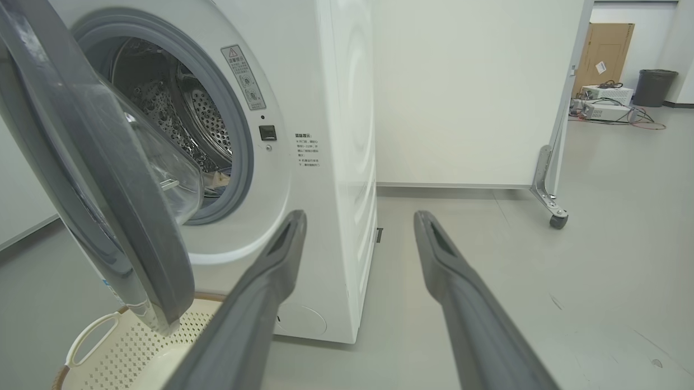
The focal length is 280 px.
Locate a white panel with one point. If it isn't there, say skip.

467,88

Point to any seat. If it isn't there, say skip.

skip

